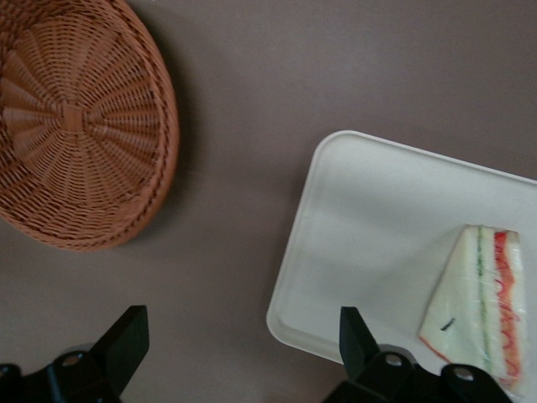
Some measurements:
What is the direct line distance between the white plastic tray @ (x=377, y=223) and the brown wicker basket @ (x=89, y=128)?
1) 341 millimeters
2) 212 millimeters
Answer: 1)
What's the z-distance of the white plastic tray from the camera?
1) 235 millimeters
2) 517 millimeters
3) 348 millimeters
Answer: 3)
